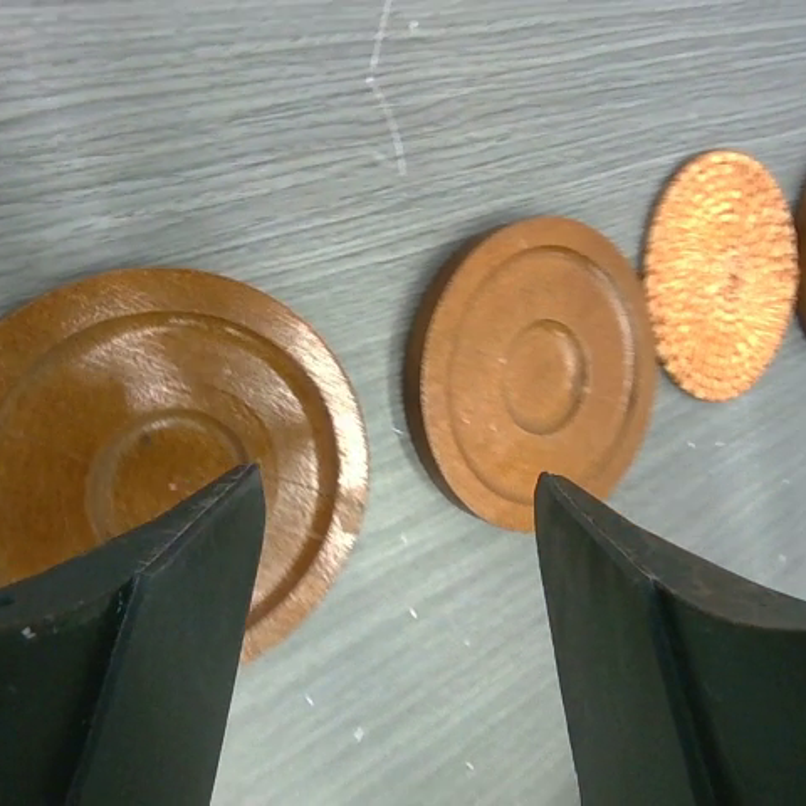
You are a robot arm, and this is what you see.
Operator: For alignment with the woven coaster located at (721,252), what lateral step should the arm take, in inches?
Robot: From here, 5.4 inches right.
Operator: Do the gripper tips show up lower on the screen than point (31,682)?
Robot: No.
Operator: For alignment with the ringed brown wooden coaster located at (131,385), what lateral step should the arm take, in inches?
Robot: From here, 2.5 inches left.
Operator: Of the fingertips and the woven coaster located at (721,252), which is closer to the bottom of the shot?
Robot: The fingertips are nearer the bottom of the shot than the woven coaster located at (721,252).
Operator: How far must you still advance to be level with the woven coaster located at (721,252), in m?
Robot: Around 0.146 meters to go.
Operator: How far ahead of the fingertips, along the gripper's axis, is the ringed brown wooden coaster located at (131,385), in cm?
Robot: About 2.2 centimeters along the axis.
